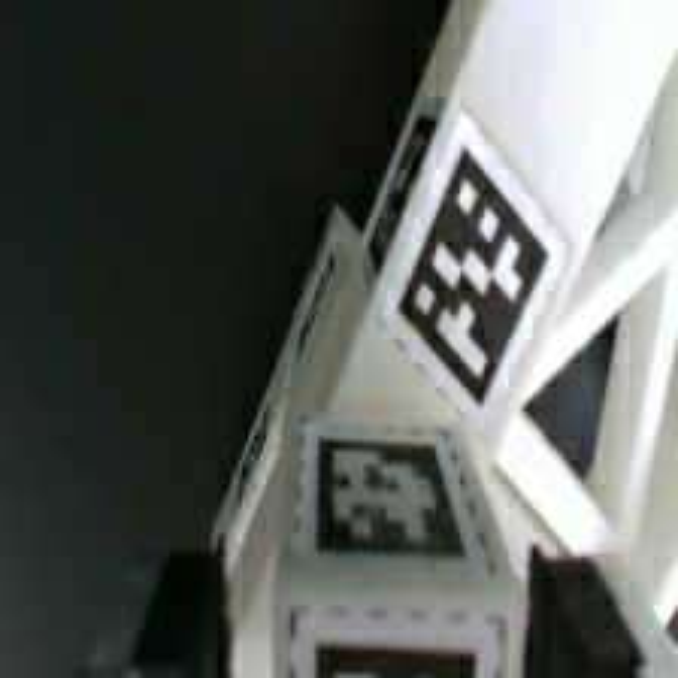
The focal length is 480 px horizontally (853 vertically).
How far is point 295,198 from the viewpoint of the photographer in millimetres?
180

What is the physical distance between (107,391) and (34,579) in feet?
0.195

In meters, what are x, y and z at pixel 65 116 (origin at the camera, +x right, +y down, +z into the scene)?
(-0.100, -0.044, 0.172)

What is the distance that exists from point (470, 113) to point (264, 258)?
0.378ft

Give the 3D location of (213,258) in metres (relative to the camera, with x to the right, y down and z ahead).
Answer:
(-0.050, -0.016, 0.183)

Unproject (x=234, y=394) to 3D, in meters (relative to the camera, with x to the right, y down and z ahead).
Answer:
(-0.044, 0.014, 0.192)

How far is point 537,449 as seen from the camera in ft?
0.328

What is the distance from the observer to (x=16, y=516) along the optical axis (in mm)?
196

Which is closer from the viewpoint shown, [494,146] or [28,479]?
[494,146]

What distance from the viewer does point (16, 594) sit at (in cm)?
20.2

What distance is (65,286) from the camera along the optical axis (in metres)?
0.182

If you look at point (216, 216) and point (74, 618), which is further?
point (74, 618)

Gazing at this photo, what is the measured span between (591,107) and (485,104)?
0.060ft

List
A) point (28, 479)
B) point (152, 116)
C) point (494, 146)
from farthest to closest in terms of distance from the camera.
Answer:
point (28, 479)
point (152, 116)
point (494, 146)

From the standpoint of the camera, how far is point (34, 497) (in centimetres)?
19.5

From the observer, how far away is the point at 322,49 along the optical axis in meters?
0.172

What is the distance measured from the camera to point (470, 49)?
0.261 feet

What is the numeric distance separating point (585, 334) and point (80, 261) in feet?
0.560

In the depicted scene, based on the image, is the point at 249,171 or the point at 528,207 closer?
the point at 528,207

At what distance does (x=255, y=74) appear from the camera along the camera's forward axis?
173mm

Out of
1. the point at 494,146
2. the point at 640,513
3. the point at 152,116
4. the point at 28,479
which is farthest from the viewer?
the point at 28,479

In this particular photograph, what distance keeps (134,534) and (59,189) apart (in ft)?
0.270

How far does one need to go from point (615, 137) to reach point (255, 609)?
3.18 inches
